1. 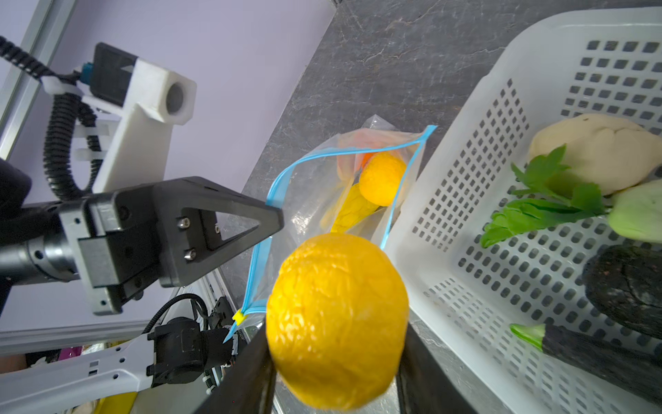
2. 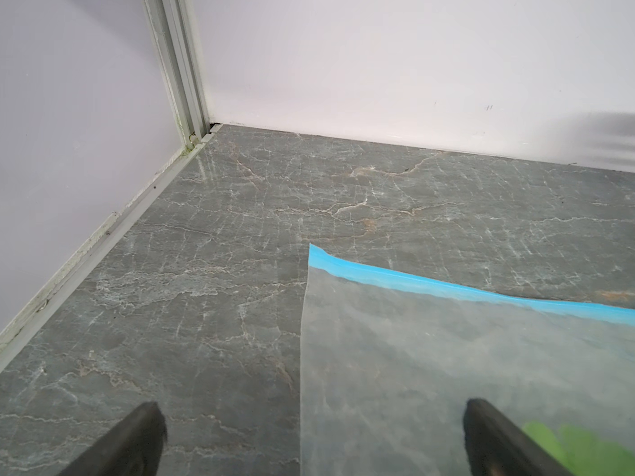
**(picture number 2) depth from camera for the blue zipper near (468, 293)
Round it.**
24cm.

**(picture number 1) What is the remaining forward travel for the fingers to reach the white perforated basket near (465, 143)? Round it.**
15cm.

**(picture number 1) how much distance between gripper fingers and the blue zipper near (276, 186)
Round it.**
11cm.

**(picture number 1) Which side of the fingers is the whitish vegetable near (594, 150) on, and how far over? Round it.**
Right: 21cm.

